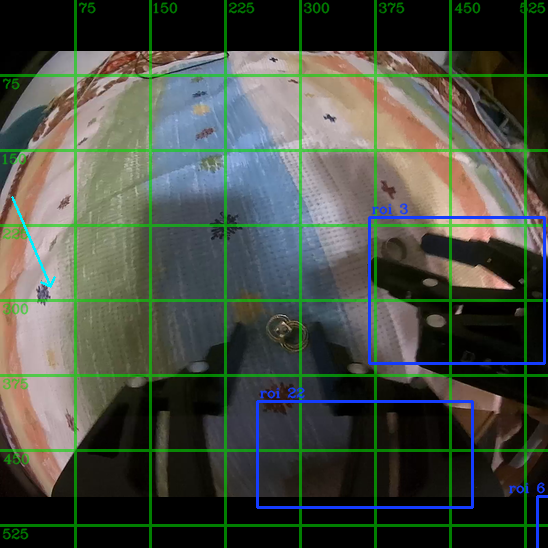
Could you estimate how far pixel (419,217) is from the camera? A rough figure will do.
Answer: 15 centimetres.
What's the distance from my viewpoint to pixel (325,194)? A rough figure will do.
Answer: 15 centimetres.
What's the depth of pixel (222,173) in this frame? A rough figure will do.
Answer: 15 centimetres.
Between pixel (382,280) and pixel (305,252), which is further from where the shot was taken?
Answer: Pixel (305,252).
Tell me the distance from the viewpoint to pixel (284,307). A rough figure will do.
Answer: 13 centimetres.
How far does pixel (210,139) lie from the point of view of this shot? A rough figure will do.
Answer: 16 centimetres.
